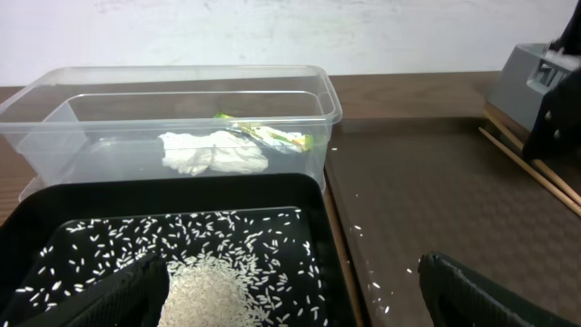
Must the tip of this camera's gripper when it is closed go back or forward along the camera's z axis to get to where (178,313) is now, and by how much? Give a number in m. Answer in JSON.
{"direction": "forward", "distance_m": 0.130}

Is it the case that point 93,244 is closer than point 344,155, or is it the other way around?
point 93,244

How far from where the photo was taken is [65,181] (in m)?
0.297

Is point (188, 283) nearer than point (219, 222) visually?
Yes

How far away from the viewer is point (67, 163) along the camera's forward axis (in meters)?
0.282

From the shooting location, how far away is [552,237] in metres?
0.300

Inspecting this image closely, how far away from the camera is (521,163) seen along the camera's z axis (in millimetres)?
393

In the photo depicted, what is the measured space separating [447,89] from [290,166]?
1.473 feet

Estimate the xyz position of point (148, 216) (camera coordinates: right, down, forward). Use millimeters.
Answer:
(-147, 54, 299)

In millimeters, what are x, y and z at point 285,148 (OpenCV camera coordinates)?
(-7, -15, 284)

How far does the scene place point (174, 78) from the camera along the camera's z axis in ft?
1.190

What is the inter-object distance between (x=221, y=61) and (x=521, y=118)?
1.755 feet

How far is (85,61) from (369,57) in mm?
535

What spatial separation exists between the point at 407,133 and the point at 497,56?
403mm

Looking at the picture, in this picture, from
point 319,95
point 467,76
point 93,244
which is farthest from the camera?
point 467,76

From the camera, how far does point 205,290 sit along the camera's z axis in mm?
241

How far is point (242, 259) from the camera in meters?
0.265

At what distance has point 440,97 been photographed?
1.822 ft

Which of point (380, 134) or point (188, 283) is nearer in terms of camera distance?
point (188, 283)

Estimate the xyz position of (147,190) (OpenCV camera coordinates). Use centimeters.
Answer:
(-14.2, 2.6, 28.7)

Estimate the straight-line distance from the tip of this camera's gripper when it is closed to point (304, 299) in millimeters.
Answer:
163

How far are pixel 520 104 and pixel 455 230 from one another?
1.063 feet

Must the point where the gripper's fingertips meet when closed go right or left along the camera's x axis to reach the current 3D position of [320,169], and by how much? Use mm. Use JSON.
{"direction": "right", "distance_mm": 31}

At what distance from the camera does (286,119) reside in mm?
264

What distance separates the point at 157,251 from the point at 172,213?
45mm

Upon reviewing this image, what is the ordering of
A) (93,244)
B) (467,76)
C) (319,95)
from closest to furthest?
(93,244), (319,95), (467,76)

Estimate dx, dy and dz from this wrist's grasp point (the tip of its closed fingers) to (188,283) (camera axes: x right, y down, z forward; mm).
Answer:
(-86, 66, 149)
